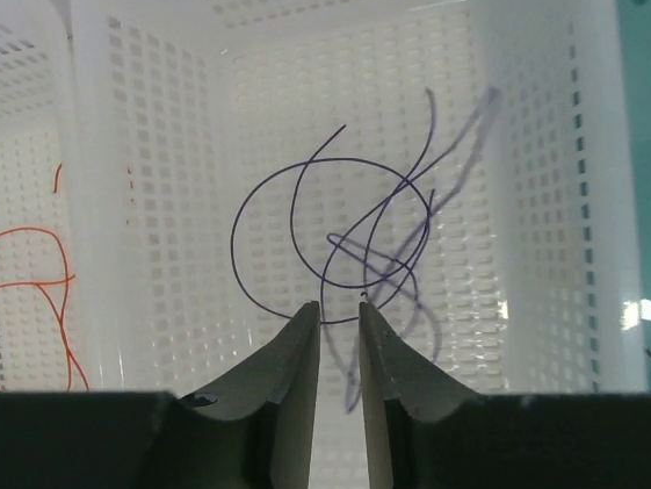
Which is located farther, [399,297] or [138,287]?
[399,297]

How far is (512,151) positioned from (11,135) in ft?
1.342

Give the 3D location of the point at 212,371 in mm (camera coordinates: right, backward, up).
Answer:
(-79, -318, -89)

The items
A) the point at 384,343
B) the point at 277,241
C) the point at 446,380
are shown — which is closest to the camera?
the point at 446,380

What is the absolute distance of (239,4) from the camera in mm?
308

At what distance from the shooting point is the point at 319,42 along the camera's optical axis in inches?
12.70

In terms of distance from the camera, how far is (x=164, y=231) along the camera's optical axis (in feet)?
0.966

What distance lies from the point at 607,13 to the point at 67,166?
275 mm

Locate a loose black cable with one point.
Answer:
(353, 246)

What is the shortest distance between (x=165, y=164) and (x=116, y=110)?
0.044 meters

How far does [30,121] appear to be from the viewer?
15.58 inches

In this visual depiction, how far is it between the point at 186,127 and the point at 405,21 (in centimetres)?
16.5

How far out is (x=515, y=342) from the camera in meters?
0.283

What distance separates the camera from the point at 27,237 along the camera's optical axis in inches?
15.72

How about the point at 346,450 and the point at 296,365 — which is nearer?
the point at 296,365

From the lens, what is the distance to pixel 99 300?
255 millimetres

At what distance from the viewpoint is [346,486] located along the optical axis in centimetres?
32.7

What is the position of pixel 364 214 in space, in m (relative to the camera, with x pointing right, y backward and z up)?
(0.027, -0.316, 0.021)
